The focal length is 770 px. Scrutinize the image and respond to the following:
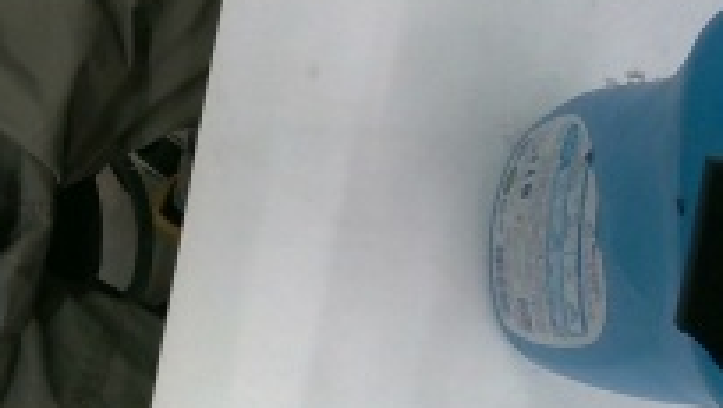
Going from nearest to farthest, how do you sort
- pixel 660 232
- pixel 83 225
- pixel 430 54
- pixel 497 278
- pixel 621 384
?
pixel 660 232
pixel 621 384
pixel 497 278
pixel 430 54
pixel 83 225

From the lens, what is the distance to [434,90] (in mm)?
302

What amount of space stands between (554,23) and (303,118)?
0.344 ft

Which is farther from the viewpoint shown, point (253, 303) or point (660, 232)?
point (253, 303)

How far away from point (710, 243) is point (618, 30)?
0.22 metres

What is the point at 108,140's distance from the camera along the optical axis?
461 millimetres

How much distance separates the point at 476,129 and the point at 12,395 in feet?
0.92

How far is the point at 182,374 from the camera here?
288mm

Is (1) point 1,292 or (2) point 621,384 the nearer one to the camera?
(2) point 621,384

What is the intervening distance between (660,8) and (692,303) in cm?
23.1

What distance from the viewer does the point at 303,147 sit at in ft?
0.98

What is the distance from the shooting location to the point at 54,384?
16.18 inches

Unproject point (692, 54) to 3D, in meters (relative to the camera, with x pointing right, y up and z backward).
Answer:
(0.063, 0.029, -0.155)

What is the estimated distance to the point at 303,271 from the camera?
0.29 m

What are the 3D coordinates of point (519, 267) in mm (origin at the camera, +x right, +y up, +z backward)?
(48, -19, -250)

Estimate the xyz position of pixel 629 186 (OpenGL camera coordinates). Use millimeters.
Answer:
(56, 4, -172)

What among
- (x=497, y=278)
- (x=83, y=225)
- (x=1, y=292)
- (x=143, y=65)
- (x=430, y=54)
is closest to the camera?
(x=497, y=278)

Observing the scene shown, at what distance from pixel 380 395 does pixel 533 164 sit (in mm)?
103

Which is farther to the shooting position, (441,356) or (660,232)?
(441,356)

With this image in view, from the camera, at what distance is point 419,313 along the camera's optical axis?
29.5 centimetres

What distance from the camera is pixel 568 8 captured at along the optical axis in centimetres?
30.8

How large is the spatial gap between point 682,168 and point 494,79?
0.17m

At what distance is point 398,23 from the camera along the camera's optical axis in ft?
1.00
